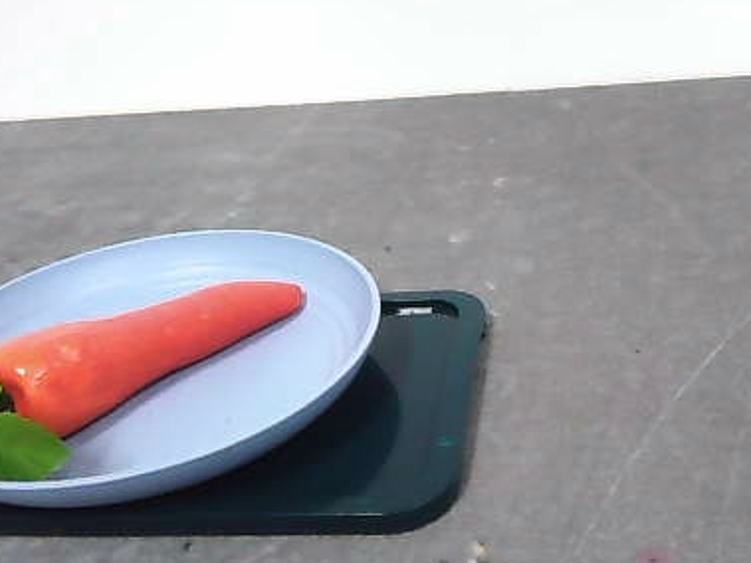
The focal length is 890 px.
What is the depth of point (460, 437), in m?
0.337
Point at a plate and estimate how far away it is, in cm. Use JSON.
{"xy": [214, 415], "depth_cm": 36.5}
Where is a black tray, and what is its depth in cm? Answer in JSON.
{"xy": [377, 464], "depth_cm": 33.1}
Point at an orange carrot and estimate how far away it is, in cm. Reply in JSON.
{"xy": [64, 375], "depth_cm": 33.9}
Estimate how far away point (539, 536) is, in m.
0.300
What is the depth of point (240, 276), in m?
0.441
